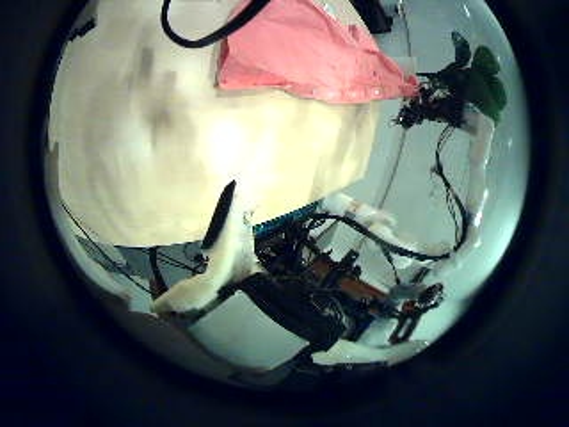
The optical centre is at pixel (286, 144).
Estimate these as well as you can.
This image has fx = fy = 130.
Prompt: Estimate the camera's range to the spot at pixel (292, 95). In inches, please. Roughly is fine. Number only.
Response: 11

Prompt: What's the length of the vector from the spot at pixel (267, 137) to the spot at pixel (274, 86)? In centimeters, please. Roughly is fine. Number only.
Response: 10

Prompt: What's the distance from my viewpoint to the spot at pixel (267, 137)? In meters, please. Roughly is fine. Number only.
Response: 0.25

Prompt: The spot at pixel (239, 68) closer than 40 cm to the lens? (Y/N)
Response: Y

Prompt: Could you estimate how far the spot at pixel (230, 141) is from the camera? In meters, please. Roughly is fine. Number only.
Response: 0.21

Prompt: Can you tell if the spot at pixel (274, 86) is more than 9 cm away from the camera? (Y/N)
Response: Y

